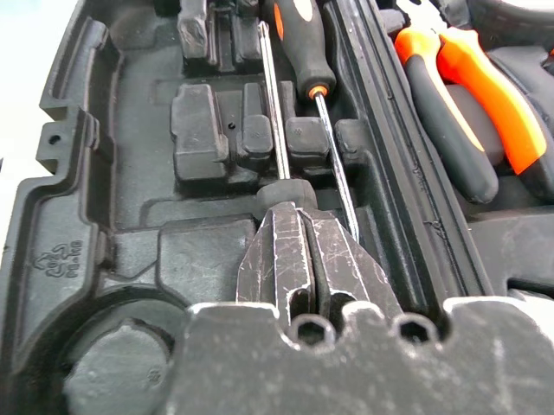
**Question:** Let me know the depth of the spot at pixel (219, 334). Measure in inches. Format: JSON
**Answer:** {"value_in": 1.9}

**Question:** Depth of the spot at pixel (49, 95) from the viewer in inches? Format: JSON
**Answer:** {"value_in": 5.7}

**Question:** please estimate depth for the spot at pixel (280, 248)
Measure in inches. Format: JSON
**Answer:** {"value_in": 2.9}

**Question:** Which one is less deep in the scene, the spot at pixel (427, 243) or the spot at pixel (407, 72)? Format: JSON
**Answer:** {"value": "spot at pixel (427, 243)"}

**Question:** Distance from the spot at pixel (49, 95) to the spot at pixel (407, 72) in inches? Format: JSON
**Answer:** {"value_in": 6.3}

